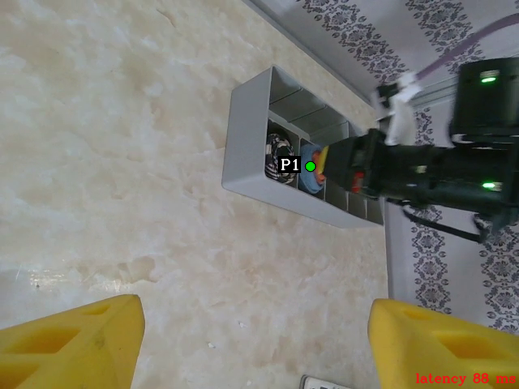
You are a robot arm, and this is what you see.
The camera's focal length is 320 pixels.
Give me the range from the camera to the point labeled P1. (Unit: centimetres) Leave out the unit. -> 42.3
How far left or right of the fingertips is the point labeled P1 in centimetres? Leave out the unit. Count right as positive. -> +7.1
